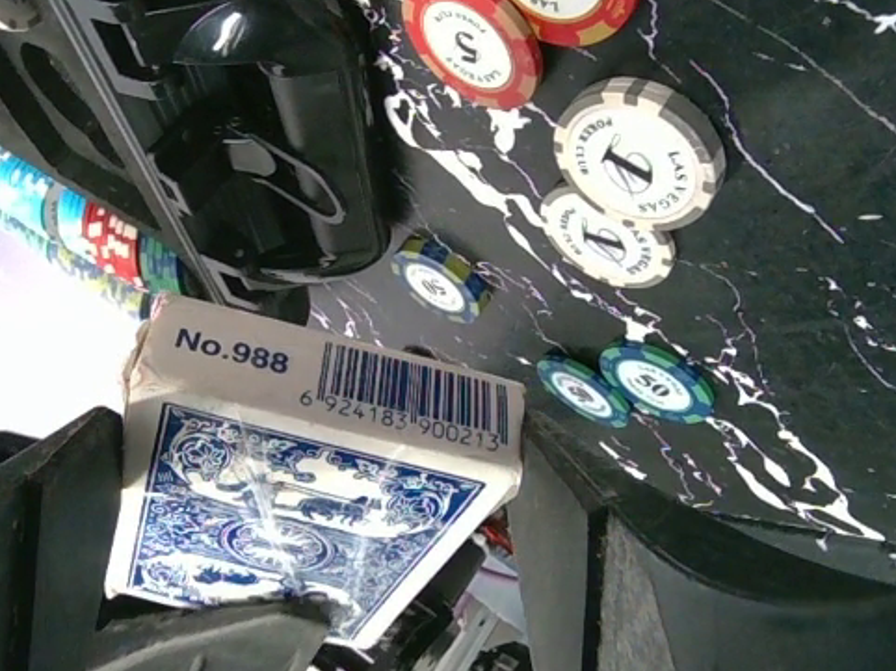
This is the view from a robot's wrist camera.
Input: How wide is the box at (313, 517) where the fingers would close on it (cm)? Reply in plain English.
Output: Measured across, the box at (313, 517) comes to 6.3 centimeters.
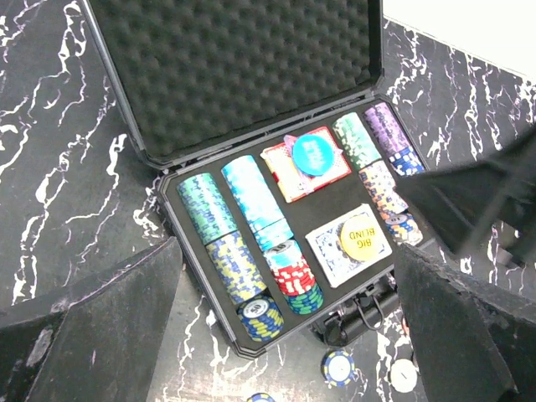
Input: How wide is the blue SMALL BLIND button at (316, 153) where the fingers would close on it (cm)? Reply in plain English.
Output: Measured across, the blue SMALL BLIND button at (316, 153) comes to 4.9 centimeters.
